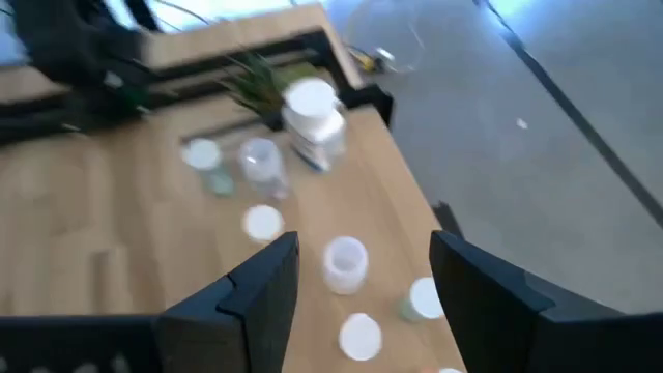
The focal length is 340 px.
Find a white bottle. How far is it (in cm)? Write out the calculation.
Location: (314, 119)
Opposite edges: (290, 133), (341, 116)
Span in pixels = √((341 - 290)² + (133 - 116)²) = 54 px
True span ≈ 4.7 cm
Depth = focal length × true span / span in pixels = 340 × 4.7 / 54 = 29.6 cm
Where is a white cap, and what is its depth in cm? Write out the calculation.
Location: (359, 337)
Opposite edges: (339, 336), (380, 336)
Span in pixels = 380 - 339 = 41 px
True span ≈ 2.6 cm
Depth = focal length × true span / span in pixels = 340 × 2.6 / 41 = 21.6 cm
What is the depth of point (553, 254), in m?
1.328
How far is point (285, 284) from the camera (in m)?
0.084
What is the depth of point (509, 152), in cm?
154.4
